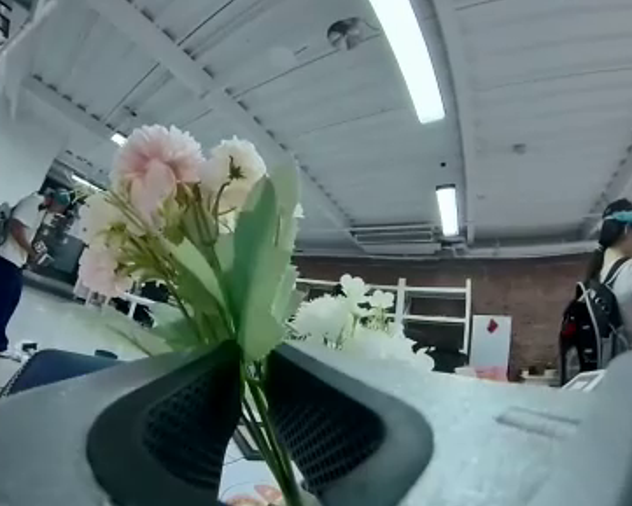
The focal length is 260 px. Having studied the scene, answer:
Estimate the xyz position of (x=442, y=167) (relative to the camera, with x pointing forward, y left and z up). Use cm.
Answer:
(282.5, -143.6, 90.8)

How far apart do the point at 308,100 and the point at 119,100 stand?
7.353ft

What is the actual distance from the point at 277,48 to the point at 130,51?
5.060ft

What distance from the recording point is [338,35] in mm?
1193

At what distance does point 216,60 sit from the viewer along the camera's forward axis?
1758 mm

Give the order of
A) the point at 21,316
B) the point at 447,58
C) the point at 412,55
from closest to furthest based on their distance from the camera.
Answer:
the point at 412,55 < the point at 447,58 < the point at 21,316

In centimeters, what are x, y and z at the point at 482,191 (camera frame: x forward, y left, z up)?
(311.3, -209.7, 69.1)

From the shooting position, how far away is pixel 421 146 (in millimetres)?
2563

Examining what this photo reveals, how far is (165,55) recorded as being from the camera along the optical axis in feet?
5.016

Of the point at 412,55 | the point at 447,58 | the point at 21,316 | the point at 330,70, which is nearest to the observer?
the point at 412,55

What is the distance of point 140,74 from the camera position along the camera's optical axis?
1.861 m

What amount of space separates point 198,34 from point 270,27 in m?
0.605

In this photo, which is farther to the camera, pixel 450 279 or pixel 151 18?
pixel 450 279

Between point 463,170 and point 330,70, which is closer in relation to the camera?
point 330,70

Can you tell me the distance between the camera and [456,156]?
262.1 cm

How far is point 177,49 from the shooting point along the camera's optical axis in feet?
5.210

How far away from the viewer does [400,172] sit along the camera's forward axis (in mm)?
3053

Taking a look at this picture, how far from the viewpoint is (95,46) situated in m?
1.457

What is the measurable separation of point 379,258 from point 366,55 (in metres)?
3.519

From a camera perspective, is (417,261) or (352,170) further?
(417,261)

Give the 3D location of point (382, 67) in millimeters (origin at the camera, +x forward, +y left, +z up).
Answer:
(1756, -574, 1387)

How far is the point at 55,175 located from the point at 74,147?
806 mm

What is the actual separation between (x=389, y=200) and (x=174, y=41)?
3.208m
